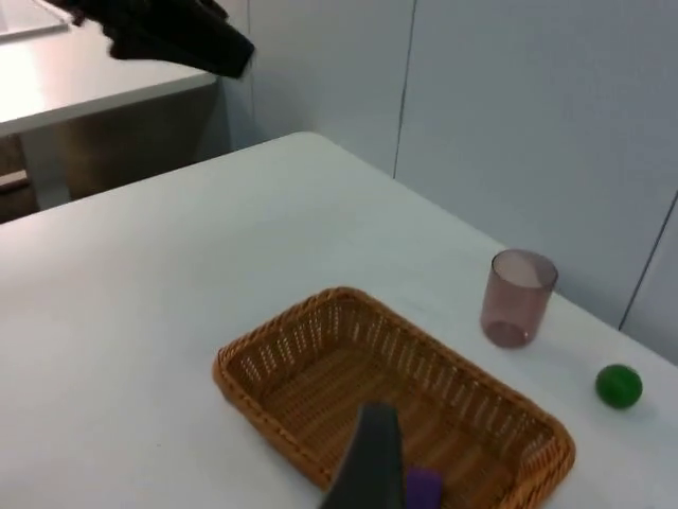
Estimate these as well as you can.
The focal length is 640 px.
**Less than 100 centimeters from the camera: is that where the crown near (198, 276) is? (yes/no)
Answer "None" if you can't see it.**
None

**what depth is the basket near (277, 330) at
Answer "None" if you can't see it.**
64.8 centimeters or so.

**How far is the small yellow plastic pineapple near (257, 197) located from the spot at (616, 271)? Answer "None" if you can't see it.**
None

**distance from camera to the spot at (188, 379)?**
Roughly 66.9 centimeters from the viewpoint.

